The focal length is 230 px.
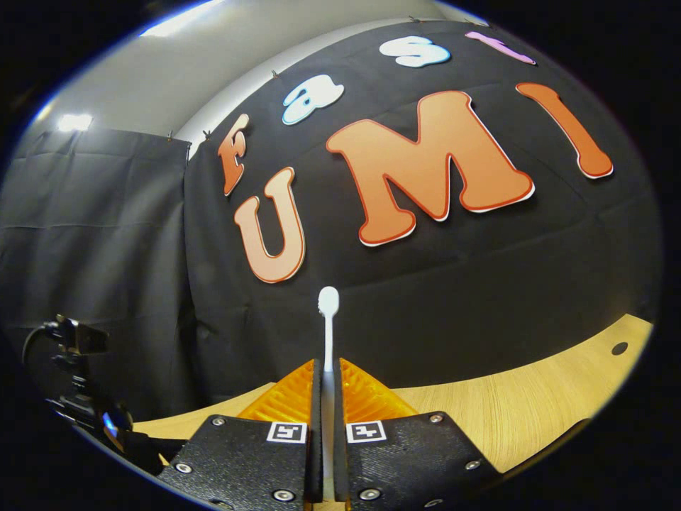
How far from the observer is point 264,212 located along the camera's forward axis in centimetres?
62.1

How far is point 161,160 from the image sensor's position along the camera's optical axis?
79.5cm

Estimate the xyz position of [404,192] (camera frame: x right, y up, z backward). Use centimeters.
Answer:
(12.2, 13.3, -39.9)

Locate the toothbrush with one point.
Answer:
(328,312)

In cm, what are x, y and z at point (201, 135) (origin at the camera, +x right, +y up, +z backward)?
(-82.5, 84.2, -99.8)

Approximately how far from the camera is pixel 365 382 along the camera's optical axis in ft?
0.330

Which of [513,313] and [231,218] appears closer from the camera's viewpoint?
[513,313]

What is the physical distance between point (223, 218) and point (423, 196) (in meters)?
0.695

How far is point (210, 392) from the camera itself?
59.6cm

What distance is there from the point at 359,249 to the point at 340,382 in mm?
376

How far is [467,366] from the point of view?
1.162ft

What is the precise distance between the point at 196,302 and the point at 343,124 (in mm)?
853

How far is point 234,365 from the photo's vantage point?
63.6cm

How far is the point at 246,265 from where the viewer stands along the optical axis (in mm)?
675

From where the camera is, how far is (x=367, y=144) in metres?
0.429

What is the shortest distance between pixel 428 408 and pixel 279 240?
0.573m

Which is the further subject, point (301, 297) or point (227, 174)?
point (227, 174)

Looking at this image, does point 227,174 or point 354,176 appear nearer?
point 354,176
